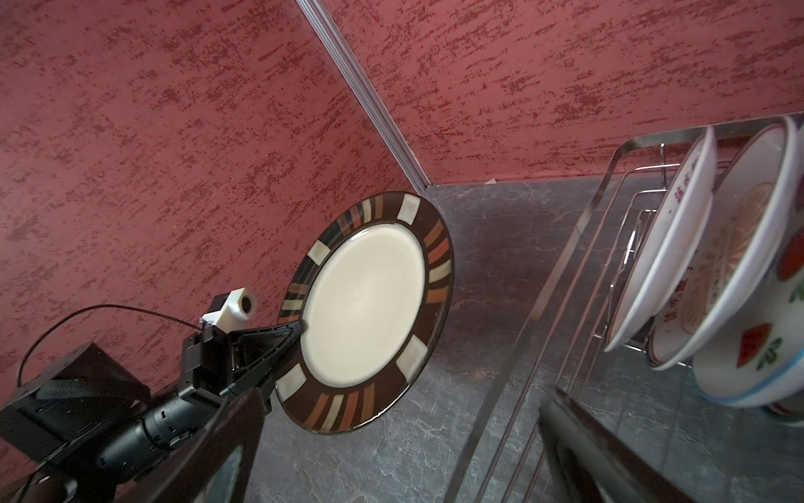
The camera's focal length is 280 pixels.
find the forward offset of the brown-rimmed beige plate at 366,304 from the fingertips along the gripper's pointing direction approx. 16.3 cm
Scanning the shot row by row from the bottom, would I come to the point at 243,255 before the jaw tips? no
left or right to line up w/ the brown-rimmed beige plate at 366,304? left
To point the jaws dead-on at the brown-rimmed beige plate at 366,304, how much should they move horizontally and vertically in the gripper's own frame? 3.2 cm left and 8.4 cm down
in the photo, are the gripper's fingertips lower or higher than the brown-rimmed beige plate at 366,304 lower
